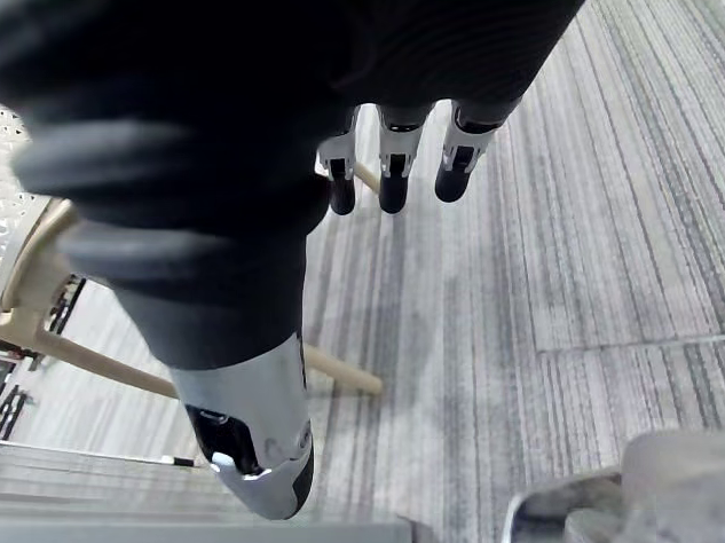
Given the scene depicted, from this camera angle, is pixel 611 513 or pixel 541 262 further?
pixel 541 262

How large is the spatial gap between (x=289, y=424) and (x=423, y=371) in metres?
0.41

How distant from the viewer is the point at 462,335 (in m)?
0.43

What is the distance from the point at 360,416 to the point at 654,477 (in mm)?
330

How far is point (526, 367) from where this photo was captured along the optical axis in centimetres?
36.7

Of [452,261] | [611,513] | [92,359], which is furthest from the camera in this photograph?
[452,261]

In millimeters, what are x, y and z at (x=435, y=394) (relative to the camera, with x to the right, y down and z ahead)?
(91, 152, 422)

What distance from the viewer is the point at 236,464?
3.49 inches

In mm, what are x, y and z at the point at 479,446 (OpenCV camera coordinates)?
(124, 186, 362)

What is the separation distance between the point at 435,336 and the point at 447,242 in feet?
0.48

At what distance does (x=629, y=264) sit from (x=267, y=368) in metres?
0.40

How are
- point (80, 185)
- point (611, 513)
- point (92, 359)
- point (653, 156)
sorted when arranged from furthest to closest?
point (653, 156)
point (92, 359)
point (611, 513)
point (80, 185)

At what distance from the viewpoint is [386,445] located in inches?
17.21

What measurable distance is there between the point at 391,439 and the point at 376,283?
0.25 metres

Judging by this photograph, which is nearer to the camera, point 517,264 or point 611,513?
point 611,513

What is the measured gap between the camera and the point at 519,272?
16.57 inches

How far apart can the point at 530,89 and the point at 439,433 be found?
0.52 m

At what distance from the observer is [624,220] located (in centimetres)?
36.6

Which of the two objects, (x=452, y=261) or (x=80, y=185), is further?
(x=452, y=261)

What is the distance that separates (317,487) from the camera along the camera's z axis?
480mm

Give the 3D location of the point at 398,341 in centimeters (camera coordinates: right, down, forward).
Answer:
(5.2, 10.3, 50.0)

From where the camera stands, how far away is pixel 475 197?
0.52 metres

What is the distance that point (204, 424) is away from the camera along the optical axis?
0.06 meters
